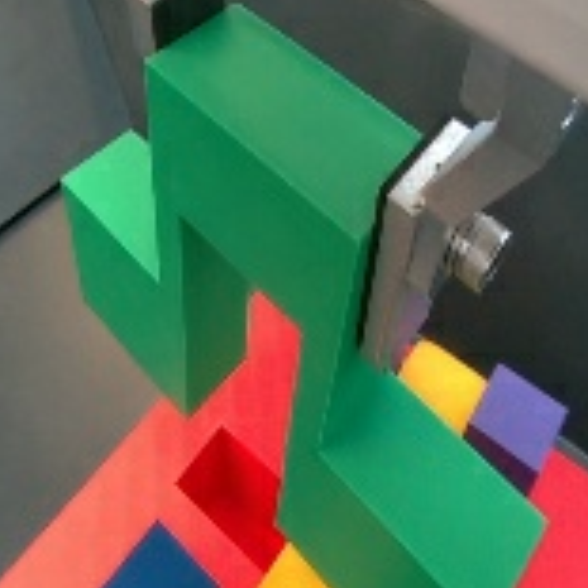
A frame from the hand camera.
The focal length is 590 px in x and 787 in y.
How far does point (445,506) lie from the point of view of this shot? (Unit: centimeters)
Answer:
~14.8 cm
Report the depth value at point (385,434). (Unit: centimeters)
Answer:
~15.8 cm
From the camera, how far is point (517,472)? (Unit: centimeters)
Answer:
~23.3 cm
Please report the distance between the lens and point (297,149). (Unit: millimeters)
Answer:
~125 mm
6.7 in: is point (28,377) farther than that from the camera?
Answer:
Yes
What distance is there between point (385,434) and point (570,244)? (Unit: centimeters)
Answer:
~22.9 cm
